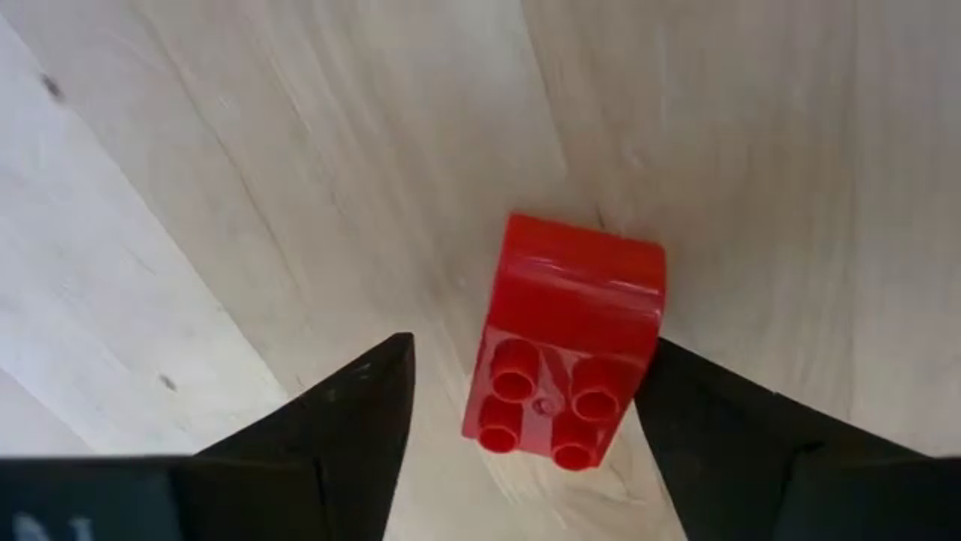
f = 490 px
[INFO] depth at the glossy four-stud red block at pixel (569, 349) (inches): 4
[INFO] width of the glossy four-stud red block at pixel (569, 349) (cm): 3
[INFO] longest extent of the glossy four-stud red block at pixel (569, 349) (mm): 49
